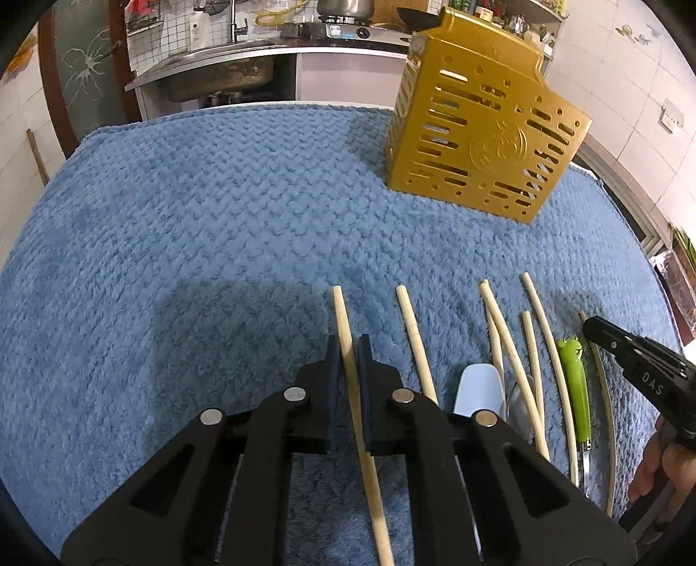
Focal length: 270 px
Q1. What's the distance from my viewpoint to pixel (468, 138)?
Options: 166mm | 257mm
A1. 166mm

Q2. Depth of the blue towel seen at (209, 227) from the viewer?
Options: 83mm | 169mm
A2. 169mm

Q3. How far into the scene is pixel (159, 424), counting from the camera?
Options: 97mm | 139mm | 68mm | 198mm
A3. 97mm

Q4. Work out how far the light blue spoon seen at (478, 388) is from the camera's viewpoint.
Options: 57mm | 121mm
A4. 121mm

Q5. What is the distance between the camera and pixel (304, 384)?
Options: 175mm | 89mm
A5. 89mm

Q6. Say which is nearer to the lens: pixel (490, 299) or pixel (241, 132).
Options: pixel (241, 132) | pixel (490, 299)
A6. pixel (490, 299)

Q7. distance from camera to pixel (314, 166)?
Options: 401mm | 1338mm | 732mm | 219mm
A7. 219mm

